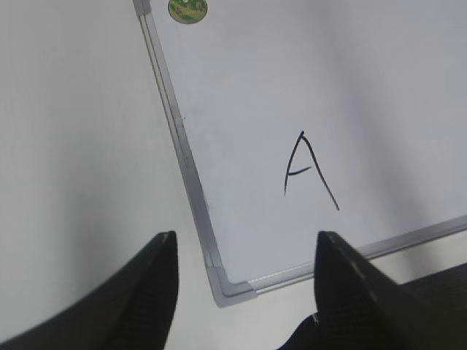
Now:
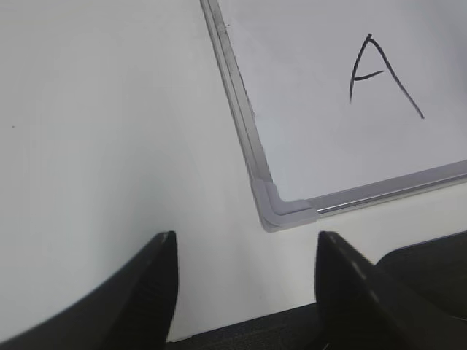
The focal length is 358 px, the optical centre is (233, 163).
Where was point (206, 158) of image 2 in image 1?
hidden
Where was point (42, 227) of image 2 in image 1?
[33, 314]
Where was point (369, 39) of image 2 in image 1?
[302, 136]
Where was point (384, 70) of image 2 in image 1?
[312, 166]
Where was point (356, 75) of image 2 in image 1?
[290, 170]
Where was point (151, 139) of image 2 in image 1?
[121, 229]
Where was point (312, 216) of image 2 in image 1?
[253, 296]
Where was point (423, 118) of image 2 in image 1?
[338, 210]
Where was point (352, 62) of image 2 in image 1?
[287, 158]
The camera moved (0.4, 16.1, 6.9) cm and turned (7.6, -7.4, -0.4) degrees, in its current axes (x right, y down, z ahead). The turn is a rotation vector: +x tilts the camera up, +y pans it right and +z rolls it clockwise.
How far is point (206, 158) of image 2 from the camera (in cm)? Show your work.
In image 1: hidden, so can't triangulate
Estimated depth ≈ 35.2 cm
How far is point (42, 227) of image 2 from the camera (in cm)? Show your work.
In image 1: (33, 314)
Lens distortion: small
Without the rotation = (33, 314) rotated by (-7.6, 7.4, 0.4) degrees = (78, 360)
Parallax in y = 360 − 227 = 133 px
Pixels from centre = 360 − 163 = 197 px
Depth = (focal length × move down − pixels from centre × move ahead) ÷ parallax = (358 × 16.1 − 197 × 6.9) ÷ 133 = (5763.8 − 1359.3) ÷ 133 = 4404.5 ÷ 133 = 33.1 cm
